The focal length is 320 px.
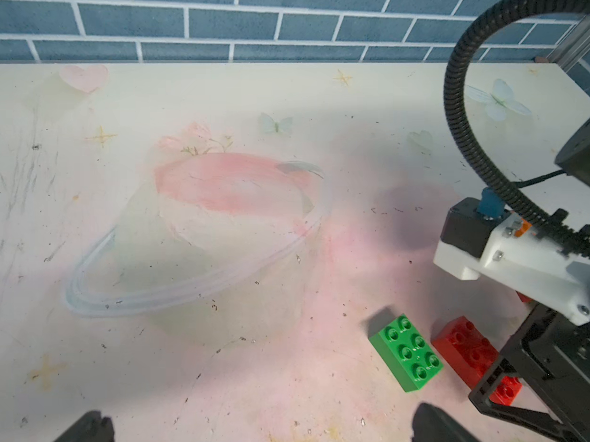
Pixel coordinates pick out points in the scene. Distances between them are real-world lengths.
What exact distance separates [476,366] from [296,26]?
1.380ft

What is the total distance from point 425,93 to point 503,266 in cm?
34.8

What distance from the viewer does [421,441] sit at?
87 mm

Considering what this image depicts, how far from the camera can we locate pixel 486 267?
207 mm

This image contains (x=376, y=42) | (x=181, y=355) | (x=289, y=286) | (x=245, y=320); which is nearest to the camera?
(x=181, y=355)

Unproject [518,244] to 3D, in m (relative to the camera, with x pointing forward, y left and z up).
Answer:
(0.199, -0.127, -0.013)

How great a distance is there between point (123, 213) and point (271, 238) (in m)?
0.138

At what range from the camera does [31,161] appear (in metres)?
0.279

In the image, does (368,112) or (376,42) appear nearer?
(368,112)

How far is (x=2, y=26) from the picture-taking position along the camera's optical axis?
32.9 cm

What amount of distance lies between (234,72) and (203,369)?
0.334 meters

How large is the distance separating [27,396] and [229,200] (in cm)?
20.9

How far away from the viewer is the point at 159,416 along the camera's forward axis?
0.209m

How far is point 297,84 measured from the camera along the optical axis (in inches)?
16.82

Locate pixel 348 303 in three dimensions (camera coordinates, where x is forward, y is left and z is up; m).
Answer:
(0.289, -0.046, -0.070)

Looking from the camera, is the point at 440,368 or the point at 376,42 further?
the point at 376,42

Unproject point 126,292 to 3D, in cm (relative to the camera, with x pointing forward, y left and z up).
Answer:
(24.3, 13.7, -5.5)

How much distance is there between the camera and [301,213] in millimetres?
326

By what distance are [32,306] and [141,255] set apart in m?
0.085

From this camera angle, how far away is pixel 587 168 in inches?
5.94

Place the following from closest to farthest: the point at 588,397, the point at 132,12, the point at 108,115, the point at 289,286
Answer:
the point at 588,397
the point at 289,286
the point at 108,115
the point at 132,12

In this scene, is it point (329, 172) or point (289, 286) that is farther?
point (329, 172)

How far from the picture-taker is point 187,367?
0.752 feet
